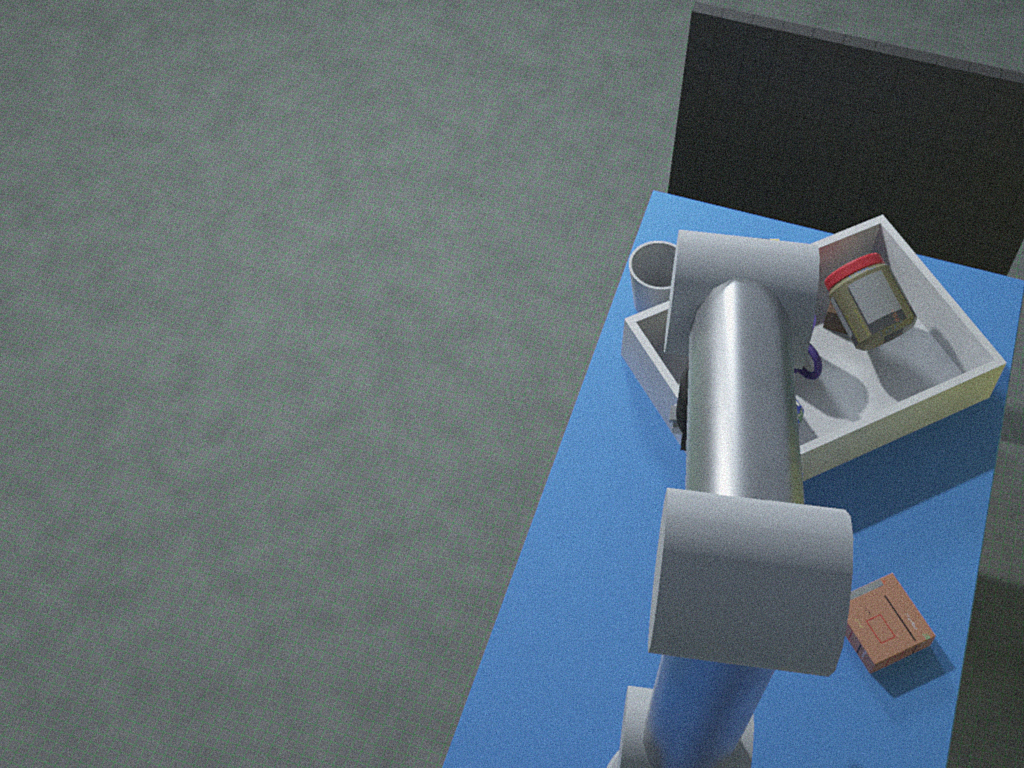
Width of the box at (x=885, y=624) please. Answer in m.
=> 0.09 m
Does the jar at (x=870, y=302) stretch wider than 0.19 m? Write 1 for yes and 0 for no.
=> 0
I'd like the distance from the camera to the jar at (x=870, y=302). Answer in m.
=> 1.71 m
